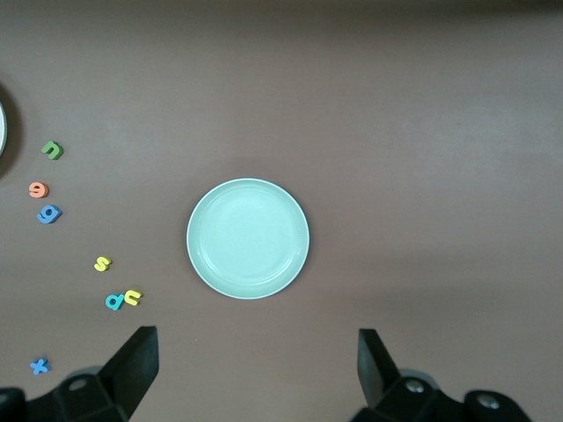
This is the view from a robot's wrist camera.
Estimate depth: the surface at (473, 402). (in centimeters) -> 9.6 centimeters.
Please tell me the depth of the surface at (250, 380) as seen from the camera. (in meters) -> 0.599 meters.
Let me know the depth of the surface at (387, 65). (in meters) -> 0.560 meters.
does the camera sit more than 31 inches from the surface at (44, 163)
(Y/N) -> N.
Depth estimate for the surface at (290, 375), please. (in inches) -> 23.6 inches.
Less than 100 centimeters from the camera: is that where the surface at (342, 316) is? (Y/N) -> Y.
